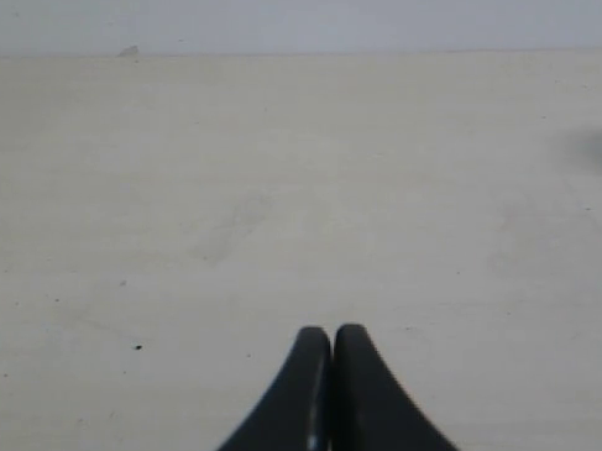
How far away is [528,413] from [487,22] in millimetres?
477

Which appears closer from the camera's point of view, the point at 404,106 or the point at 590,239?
the point at 590,239

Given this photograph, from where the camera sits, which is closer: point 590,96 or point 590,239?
point 590,239

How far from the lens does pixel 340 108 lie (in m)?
0.575

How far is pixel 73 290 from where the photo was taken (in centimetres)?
39.2

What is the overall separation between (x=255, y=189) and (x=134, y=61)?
302 millimetres

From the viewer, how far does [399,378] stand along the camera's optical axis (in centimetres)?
32.4

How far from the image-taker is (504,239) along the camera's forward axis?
0.410 metres

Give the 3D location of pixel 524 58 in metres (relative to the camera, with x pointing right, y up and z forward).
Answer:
(0.245, 0.183, 0.651)

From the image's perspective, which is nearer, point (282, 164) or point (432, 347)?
point (432, 347)

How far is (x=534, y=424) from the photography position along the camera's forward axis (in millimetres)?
298

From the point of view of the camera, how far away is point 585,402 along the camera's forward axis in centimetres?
30.5

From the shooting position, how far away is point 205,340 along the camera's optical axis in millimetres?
353

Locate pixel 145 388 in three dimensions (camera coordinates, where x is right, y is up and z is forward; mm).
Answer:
(-81, -85, 329)

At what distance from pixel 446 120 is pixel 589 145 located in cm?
12.2

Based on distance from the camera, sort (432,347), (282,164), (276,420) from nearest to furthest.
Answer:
(276,420) → (432,347) → (282,164)

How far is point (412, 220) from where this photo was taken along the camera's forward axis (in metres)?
0.432

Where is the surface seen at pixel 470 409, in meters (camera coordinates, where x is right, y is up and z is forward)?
(0.085, -0.092, 0.306)

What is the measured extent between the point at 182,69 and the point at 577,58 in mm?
429

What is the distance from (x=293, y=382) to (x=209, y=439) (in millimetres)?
228

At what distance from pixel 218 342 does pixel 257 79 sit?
1.171 ft

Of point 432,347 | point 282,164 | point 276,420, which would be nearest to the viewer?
point 276,420

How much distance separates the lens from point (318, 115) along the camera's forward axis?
566 mm
